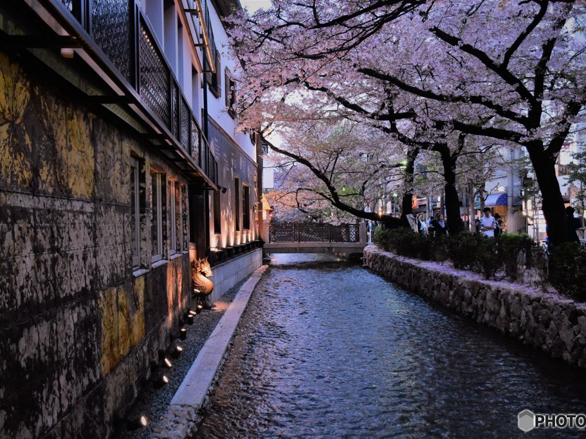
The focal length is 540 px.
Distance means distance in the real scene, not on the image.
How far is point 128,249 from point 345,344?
15.1 ft

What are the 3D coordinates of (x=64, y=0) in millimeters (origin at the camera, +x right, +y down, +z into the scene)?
(-1332, -1273, 3182)

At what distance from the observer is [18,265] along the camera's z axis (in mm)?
2995

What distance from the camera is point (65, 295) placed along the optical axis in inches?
144

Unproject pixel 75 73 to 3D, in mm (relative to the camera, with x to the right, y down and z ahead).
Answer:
(-1505, -1011, 3786)

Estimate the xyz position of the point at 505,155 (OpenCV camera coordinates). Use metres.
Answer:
(17.36, -5.21, 44.13)

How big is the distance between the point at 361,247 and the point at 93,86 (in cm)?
2788

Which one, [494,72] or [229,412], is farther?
[494,72]

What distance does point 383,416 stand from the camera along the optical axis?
561cm

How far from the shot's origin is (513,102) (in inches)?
570

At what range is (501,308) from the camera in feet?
32.4

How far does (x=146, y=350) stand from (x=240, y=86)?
17746mm

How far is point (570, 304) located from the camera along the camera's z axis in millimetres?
7532

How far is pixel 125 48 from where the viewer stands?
4.75 metres

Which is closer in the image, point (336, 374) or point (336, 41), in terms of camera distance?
point (336, 374)

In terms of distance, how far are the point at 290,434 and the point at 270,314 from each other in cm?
686

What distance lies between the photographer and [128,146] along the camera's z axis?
5747mm

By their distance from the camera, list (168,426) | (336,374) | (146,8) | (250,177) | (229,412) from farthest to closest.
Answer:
1. (250,177)
2. (146,8)
3. (336,374)
4. (229,412)
5. (168,426)

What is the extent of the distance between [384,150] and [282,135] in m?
6.64

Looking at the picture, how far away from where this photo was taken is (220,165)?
18.0 m

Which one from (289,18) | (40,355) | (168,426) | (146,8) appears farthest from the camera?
(289,18)

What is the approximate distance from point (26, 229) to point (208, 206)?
11908 mm
